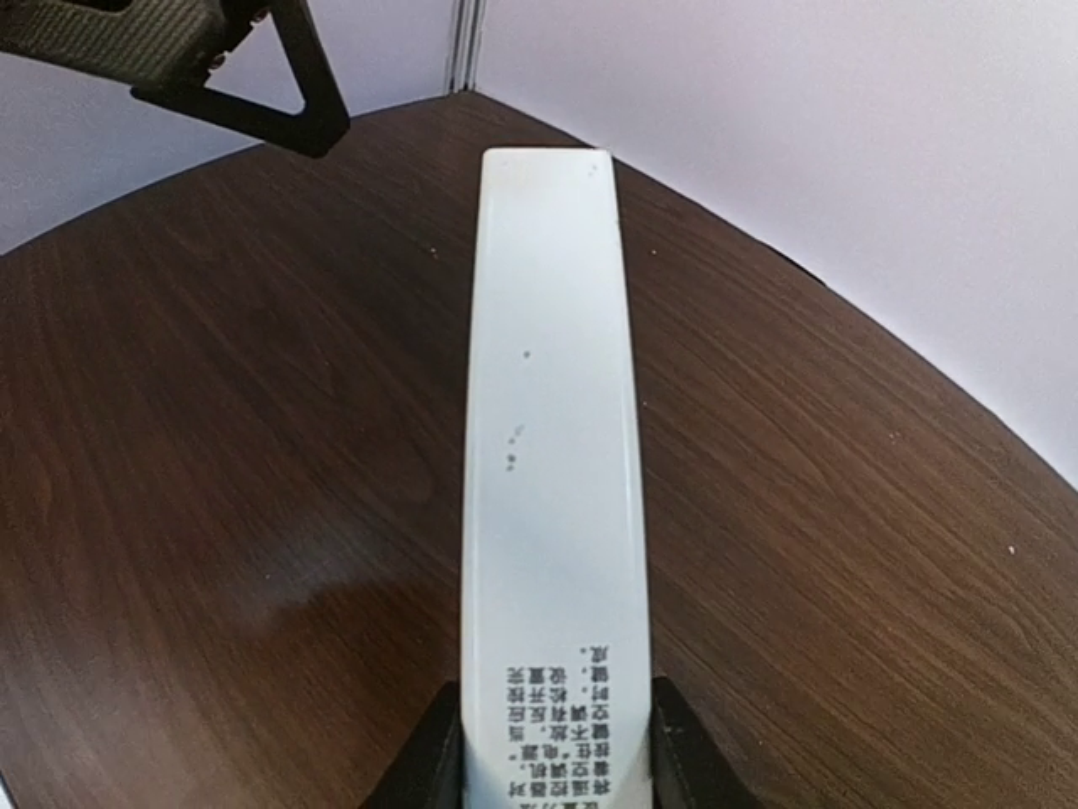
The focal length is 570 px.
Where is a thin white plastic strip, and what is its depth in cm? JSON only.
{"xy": [556, 656], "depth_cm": 7.8}
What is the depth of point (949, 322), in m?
0.45
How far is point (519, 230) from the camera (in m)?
0.11
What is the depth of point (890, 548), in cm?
31.4
